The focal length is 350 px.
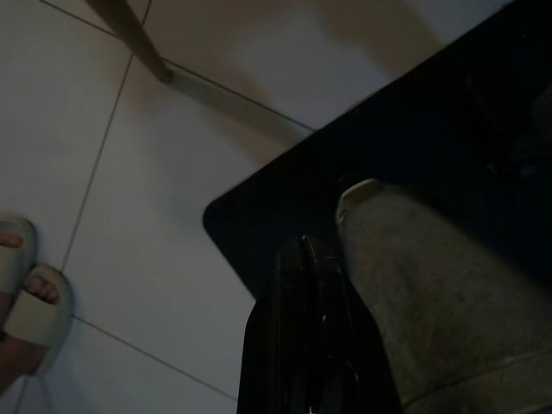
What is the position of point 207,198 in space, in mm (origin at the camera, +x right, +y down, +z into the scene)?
(-134, -15, 655)

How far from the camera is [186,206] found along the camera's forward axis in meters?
0.662

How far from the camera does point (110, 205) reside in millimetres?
668

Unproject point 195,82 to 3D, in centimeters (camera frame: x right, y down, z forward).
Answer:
(-14.8, -22.0, 61.6)

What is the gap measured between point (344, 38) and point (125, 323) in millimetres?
671

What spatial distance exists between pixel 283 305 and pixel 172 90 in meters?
0.627

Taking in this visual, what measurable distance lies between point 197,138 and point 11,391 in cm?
65.7

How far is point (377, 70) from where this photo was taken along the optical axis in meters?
0.600

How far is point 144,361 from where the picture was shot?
2.310 feet

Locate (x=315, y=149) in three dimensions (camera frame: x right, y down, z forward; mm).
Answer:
(65, -102, 622)

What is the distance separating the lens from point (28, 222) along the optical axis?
675 millimetres

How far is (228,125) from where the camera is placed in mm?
633

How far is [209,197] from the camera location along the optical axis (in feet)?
2.144

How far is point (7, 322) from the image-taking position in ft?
2.103

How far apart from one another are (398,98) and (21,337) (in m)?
0.806

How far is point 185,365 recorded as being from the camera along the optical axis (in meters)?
0.694

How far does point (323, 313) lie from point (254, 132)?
58.5cm

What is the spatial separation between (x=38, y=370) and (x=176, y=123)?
1.838 ft
